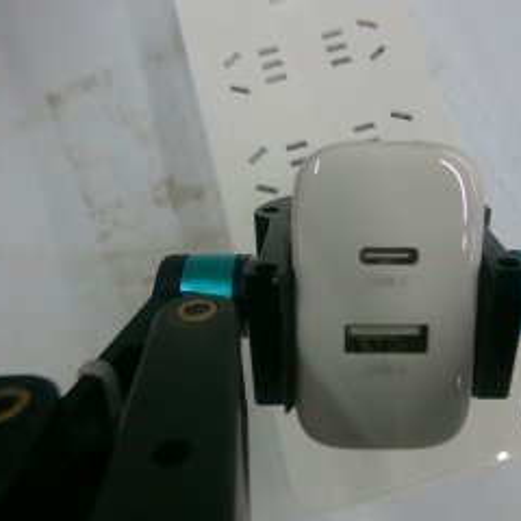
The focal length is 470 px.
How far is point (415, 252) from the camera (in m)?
0.089
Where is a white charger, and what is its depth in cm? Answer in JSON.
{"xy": [389, 196], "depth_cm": 8.9}
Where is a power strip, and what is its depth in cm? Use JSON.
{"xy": [311, 79], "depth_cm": 17.4}
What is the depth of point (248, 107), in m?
0.172
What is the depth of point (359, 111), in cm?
17.0
